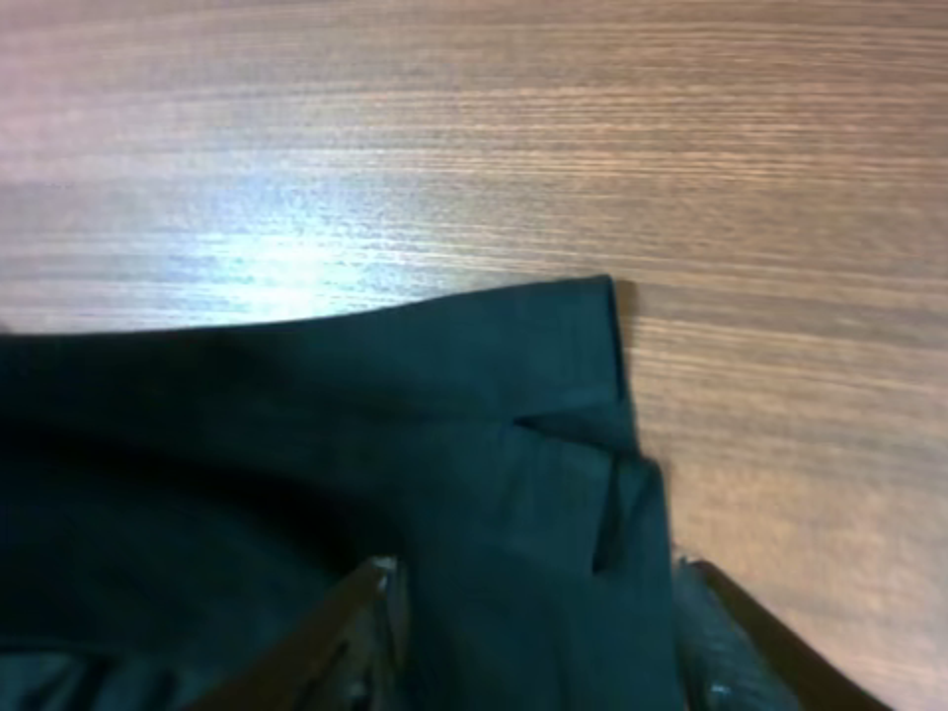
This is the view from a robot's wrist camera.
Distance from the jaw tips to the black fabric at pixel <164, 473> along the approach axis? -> 17.9 cm
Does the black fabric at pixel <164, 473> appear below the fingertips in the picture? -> no
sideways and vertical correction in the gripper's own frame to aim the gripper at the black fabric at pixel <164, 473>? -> left 17.9 cm, down 10.6 cm
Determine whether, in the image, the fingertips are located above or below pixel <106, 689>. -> above
